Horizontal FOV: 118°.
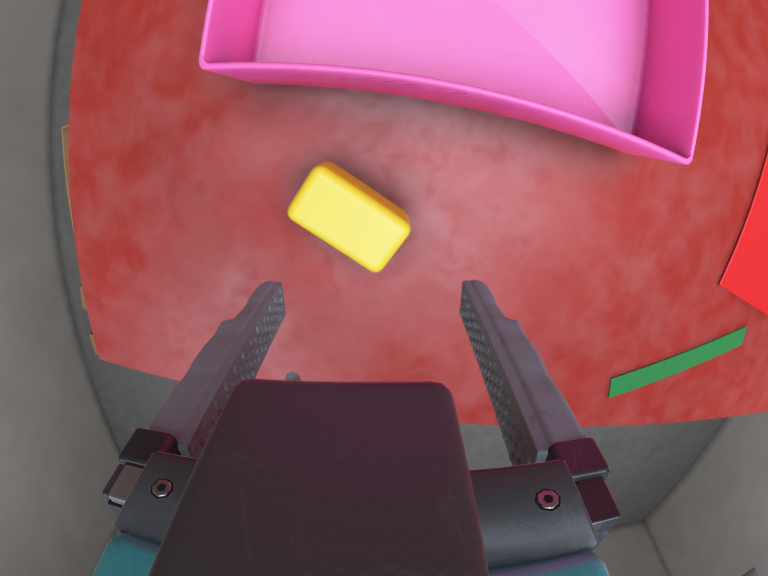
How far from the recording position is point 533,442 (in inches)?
3.03

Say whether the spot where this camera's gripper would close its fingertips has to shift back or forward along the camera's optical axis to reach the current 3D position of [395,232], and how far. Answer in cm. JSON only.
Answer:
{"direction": "forward", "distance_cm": 11.1}

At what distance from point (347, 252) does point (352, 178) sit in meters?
0.061

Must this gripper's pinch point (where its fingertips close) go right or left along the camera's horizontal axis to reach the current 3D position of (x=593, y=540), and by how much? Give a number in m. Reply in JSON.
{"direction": "right", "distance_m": 0.038}

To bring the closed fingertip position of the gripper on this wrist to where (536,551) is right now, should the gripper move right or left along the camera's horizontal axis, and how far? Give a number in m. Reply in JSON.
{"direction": "right", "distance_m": 0.028}

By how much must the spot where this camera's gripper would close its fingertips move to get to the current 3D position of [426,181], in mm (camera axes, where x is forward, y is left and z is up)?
(143, -42, 96)

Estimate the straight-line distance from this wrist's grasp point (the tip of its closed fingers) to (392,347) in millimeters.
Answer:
220

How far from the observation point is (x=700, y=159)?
286 millimetres

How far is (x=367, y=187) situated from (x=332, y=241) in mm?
56

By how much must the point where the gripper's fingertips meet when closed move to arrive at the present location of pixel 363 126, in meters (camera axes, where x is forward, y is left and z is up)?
(0.124, 0.012, 0.140)

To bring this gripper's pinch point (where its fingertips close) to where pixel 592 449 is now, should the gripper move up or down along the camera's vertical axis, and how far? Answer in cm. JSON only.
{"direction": "down", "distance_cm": 3.2}

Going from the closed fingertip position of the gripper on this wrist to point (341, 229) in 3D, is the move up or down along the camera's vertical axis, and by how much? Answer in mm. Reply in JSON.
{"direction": "up", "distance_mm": 49}

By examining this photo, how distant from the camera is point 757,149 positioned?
10.66 inches

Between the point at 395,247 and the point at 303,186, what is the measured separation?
8.4 cm

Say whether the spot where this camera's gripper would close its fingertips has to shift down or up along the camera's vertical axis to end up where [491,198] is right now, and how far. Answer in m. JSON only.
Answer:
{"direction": "up", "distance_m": 0.084}

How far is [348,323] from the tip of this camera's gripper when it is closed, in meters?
0.205

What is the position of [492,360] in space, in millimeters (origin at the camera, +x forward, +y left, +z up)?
(113, -34, -23)

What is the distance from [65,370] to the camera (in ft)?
3.928

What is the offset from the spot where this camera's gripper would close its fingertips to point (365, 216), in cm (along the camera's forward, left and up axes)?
(10.6, 0.8, 5.8)

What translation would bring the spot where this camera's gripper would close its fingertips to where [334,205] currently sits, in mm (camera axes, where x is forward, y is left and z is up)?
(102, 31, 66)
